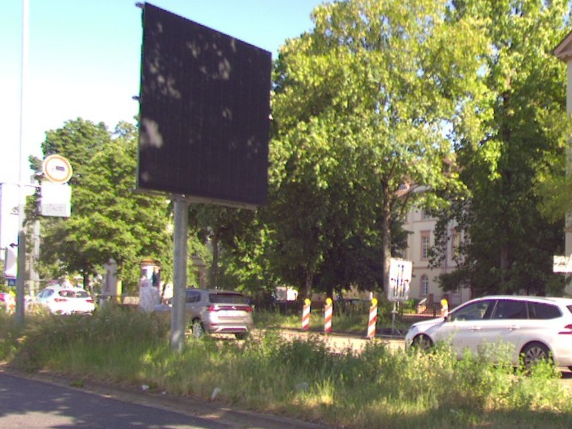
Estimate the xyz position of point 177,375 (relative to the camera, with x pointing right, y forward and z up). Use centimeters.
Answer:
(-144, 941, -213)

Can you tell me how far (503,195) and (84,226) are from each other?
3210 cm

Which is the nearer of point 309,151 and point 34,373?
point 34,373

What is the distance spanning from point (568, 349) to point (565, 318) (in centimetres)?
55

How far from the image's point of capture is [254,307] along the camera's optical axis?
20.9m

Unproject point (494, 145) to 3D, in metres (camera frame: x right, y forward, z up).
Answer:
(9.69, 30.70, 3.17)

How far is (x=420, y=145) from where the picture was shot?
2616 cm

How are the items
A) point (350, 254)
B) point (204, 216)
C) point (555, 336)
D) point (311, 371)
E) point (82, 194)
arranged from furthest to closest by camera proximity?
1. point (82, 194)
2. point (350, 254)
3. point (204, 216)
4. point (555, 336)
5. point (311, 371)

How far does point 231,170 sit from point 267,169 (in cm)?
87

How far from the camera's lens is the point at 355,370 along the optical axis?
328 inches

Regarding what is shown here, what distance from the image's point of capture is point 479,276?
119ft

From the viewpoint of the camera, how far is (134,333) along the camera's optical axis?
12.9 m

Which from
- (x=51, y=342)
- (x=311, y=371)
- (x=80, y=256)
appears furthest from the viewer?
(x=80, y=256)

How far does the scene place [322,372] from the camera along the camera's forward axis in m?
8.89

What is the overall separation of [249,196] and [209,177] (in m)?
0.84

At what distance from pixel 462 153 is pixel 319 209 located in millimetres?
10290

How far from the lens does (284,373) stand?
28.3 feet

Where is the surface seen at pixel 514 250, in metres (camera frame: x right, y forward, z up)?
(11.49, 32.73, -1.71)

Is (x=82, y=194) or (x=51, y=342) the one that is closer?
(x=51, y=342)

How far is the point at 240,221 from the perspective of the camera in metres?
40.1

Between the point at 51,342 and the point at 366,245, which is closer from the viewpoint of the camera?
the point at 51,342

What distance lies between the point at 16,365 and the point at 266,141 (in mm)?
5497

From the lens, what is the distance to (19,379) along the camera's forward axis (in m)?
11.5
